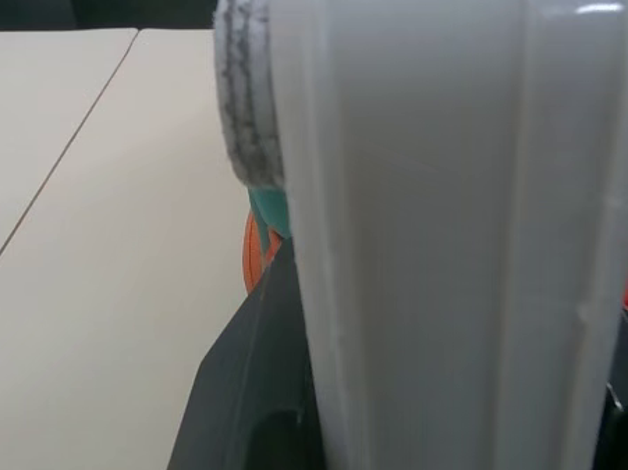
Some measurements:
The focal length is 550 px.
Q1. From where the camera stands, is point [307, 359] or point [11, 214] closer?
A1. Point [307, 359].

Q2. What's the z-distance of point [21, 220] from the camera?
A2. 0.389 m.

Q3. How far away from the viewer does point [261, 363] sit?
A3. 0.063 m.

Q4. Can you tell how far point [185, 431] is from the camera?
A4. 0.060 m.

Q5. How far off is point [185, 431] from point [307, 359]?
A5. 0.015 m.

